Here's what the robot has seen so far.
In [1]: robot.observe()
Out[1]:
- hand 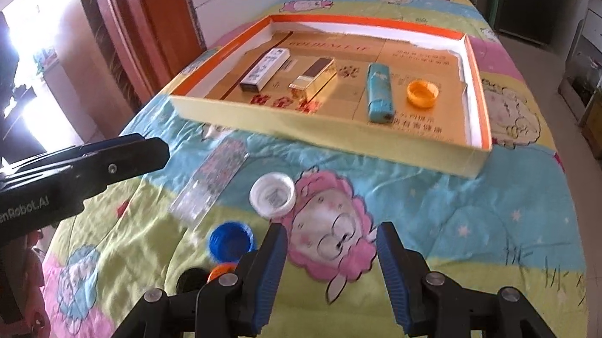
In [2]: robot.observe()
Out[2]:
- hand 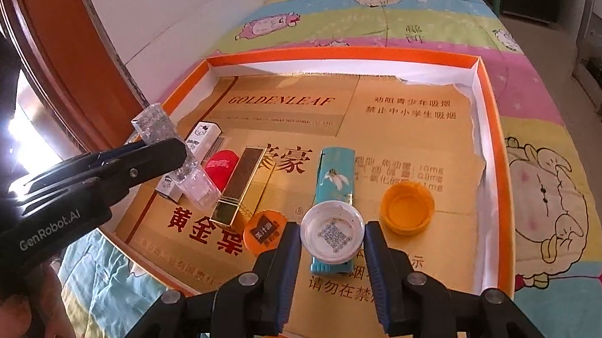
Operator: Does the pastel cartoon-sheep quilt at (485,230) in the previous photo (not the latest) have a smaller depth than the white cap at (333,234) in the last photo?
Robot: No.
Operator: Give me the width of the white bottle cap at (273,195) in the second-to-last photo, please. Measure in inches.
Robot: 1.3 inches.
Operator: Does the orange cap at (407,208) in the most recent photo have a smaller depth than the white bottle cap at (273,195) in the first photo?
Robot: Yes.
